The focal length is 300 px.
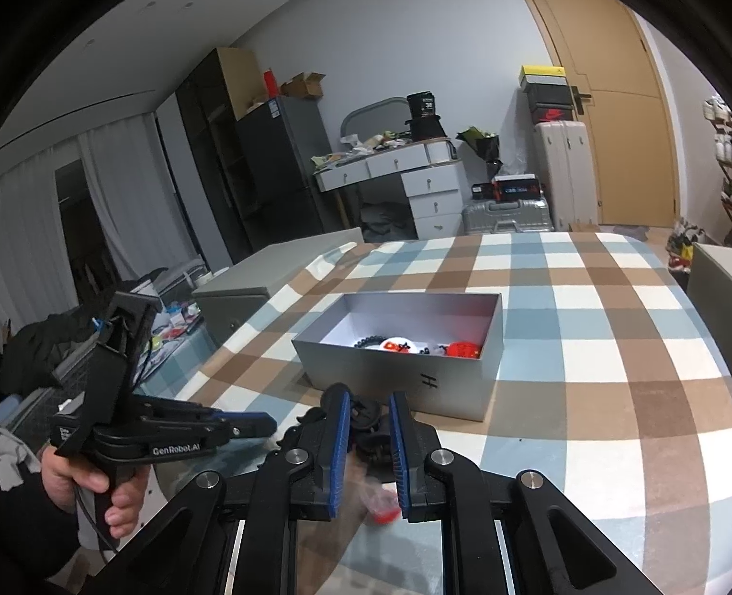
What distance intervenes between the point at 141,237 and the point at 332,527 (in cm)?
361.7

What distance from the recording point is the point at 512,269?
16.71 inches

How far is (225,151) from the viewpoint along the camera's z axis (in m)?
2.24

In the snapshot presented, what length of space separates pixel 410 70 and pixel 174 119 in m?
2.38

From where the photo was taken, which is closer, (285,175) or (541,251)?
(541,251)

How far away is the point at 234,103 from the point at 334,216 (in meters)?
1.38

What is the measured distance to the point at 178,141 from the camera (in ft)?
7.62

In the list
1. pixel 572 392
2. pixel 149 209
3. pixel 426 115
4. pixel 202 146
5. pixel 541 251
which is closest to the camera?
pixel 572 392

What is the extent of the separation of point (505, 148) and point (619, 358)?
201.4cm

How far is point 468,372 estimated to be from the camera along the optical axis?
0.19 m

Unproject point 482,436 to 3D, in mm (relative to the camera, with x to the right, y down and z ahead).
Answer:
(88, 103, 192)

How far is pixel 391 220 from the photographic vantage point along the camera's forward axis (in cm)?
207.3

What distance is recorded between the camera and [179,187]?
8.561 feet

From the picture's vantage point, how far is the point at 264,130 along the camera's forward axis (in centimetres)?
187.7

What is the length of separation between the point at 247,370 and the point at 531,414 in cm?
35.0

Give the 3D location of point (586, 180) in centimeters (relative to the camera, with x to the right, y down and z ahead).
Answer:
(117.8, -66.8, 117.8)

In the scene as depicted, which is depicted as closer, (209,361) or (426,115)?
(209,361)

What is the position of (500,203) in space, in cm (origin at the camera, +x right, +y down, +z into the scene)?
(67.2, -48.8, 133.1)

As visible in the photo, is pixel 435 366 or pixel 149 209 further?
pixel 149 209

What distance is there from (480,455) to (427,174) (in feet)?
5.64

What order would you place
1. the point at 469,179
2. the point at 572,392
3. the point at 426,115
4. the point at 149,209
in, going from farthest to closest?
the point at 149,209
the point at 469,179
the point at 426,115
the point at 572,392

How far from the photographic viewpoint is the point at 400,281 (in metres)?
0.50

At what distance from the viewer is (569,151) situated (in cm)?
115.1
